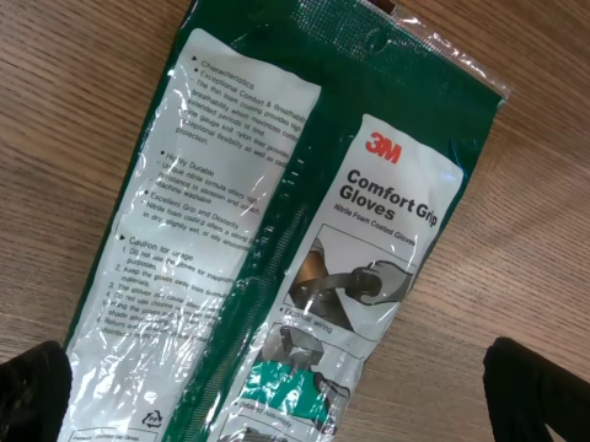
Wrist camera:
side-to-side offset of the green packet at (323, 108) from fingertips
[inches] Right: 0.7 in.
How much higher or lower than the tool line is the green packet at (323, 108), as seen by the wrist camera? [inches] Up: 1.7 in.
how much further does the gripper need to advance to be level with the green packet at (323, 108)
[inches] 3.3 in.
